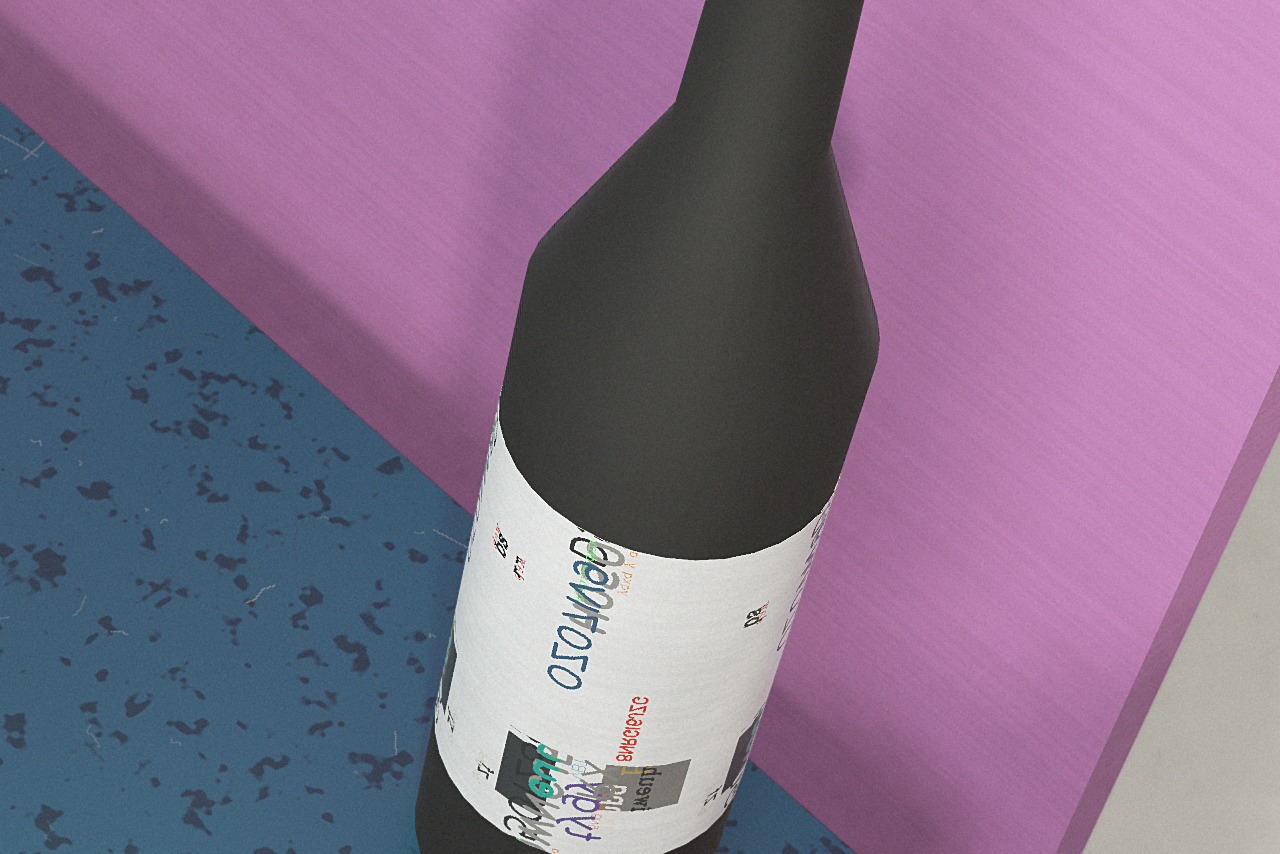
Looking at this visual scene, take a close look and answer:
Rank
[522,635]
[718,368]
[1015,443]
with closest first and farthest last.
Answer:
[718,368] < [522,635] < [1015,443]

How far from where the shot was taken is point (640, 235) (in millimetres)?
640

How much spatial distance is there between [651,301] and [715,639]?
9.3 cm

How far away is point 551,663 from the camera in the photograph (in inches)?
27.93

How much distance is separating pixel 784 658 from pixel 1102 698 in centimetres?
11.8

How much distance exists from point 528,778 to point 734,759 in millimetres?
49

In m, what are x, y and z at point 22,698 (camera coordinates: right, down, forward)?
(-0.155, 0.068, 0.808)

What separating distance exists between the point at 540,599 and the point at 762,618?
4.9cm

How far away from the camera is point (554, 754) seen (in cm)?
72.9

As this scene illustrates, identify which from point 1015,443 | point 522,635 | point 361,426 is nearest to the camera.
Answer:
point 522,635

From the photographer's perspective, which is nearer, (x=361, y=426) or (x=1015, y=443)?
(x=1015, y=443)

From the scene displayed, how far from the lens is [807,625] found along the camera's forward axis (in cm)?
90.3

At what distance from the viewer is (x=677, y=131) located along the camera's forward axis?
0.633 metres

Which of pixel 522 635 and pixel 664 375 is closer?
pixel 664 375

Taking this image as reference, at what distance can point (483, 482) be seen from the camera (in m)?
0.714

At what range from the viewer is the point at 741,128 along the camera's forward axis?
619 mm

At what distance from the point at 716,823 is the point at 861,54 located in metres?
0.189

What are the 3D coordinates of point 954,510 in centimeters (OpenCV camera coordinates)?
(8.1, 2.2, 83.6)

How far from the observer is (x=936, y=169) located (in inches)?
30.81

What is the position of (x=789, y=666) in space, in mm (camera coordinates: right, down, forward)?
(43, 68, 918)

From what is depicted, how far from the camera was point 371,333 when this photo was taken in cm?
99.2

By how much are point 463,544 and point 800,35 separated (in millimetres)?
295

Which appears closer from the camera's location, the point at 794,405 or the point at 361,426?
the point at 794,405
